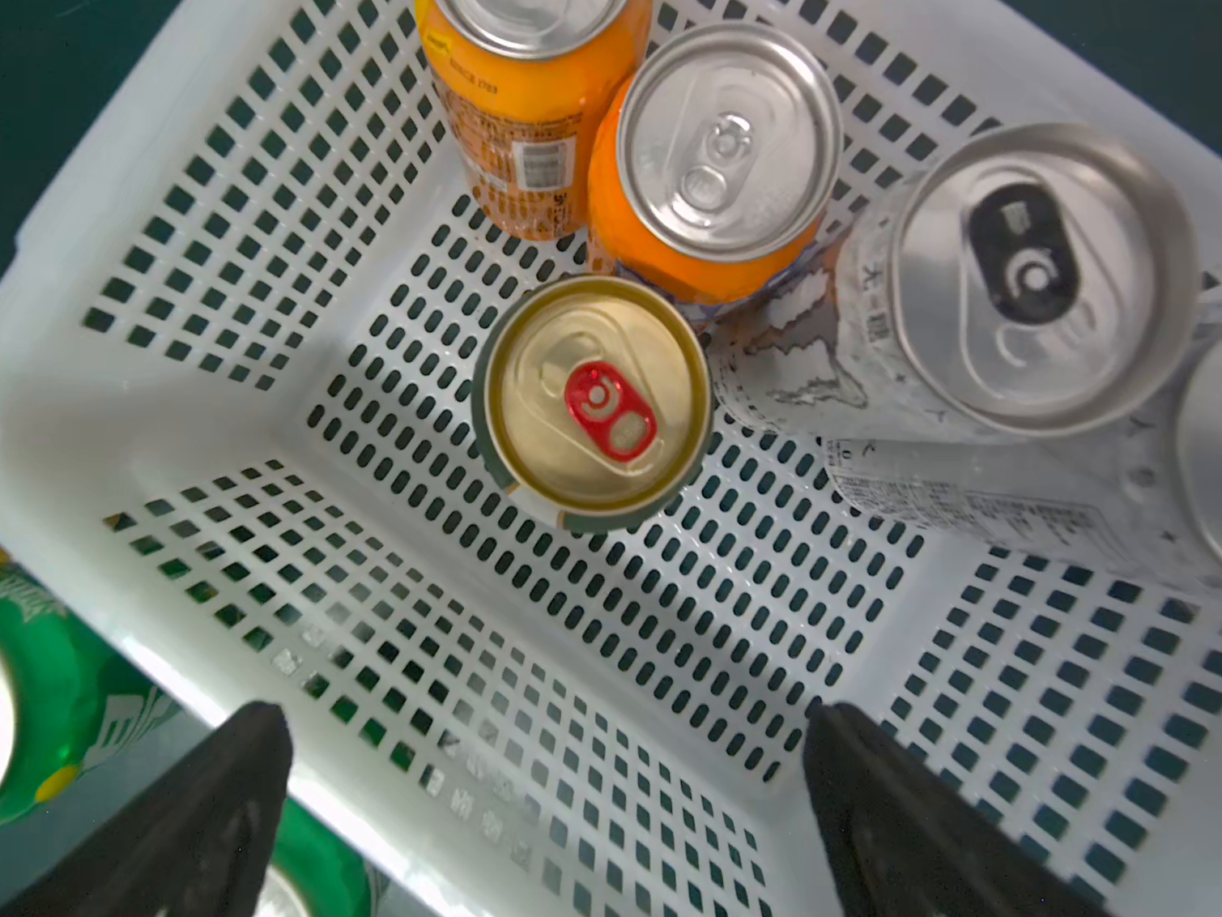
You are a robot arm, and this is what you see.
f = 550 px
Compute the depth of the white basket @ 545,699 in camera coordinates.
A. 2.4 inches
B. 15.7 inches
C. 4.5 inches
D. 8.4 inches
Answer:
D
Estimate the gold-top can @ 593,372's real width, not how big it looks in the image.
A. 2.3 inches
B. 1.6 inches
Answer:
A
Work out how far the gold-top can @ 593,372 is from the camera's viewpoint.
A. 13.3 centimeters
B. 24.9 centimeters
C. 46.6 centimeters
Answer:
A
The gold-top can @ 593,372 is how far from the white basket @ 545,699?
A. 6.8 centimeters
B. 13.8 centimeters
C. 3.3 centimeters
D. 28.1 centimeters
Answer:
B
